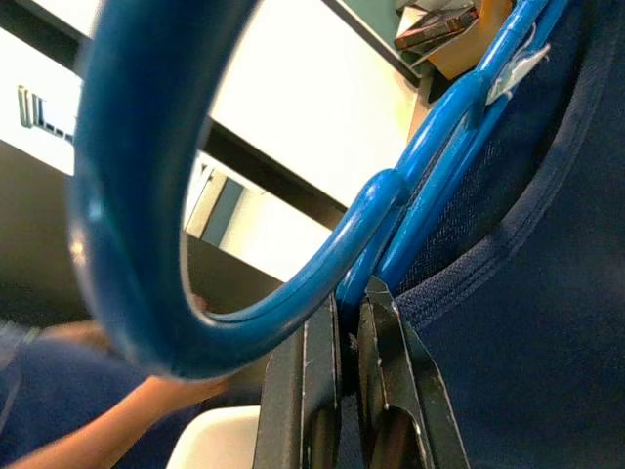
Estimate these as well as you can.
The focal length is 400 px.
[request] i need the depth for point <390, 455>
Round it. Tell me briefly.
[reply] Seen from the camera, point <390, 455> lies at a depth of 2 inches.
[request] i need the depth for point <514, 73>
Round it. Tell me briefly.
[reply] Seen from the camera, point <514, 73> lies at a depth of 4 inches.
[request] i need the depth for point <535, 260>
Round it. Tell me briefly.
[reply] Seen from the camera, point <535, 260> lies at a depth of 4 inches.
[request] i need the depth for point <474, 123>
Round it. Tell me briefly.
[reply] Seen from the camera, point <474, 123> lies at a depth of 4 inches.
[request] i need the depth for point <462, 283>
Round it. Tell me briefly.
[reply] Seen from the camera, point <462, 283> lies at a depth of 4 inches.
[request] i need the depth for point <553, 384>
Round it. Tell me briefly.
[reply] Seen from the camera, point <553, 384> lies at a depth of 4 inches.
